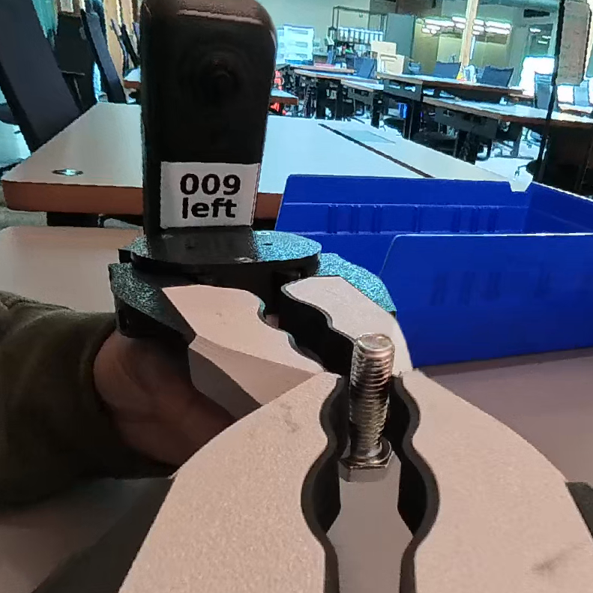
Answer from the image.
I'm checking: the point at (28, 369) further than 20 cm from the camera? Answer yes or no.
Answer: yes
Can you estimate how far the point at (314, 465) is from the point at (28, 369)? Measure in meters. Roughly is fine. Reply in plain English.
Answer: Straight-line distance, the point at (28, 369) to the point at (314, 465): 0.22 m.
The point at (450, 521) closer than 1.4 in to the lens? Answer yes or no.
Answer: no
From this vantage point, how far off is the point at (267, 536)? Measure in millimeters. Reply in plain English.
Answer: The point at (267, 536) appears at a camera distance of 81 mm.
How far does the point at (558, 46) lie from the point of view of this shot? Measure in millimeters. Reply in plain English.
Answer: The depth of the point at (558, 46) is 2726 mm.
